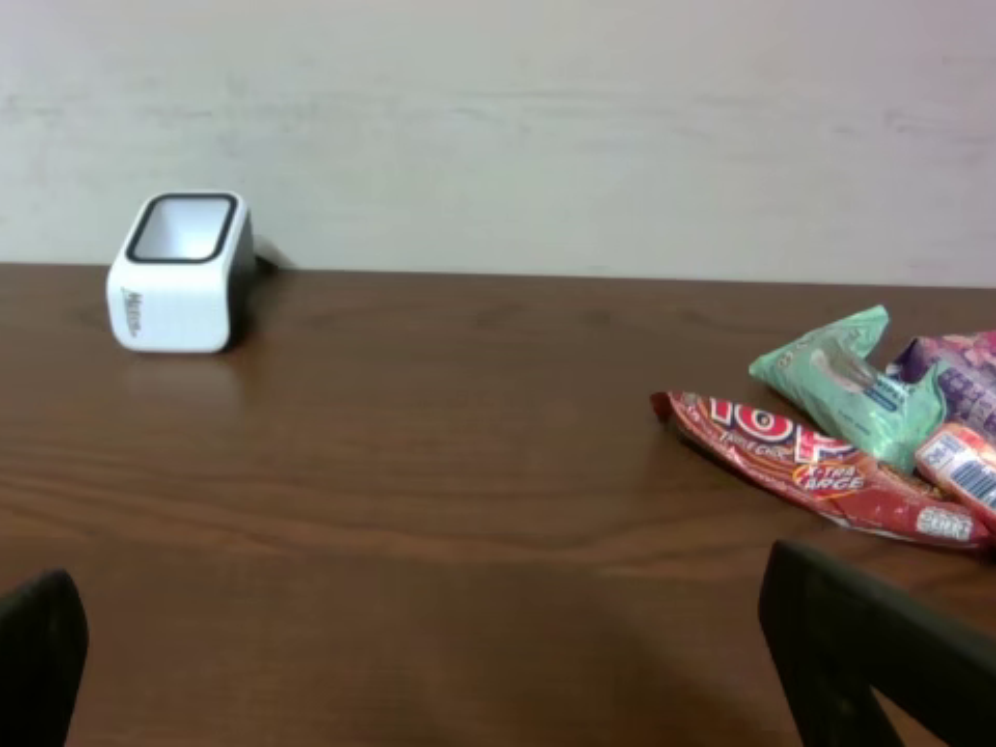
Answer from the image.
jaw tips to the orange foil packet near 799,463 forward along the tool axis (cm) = 23.2
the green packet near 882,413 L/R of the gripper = right
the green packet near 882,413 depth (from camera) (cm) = 36.3
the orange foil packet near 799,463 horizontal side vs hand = right
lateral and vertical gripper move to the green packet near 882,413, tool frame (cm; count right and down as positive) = 25.9, 10.1
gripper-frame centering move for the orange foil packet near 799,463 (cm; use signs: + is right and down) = 20.8, 12.1
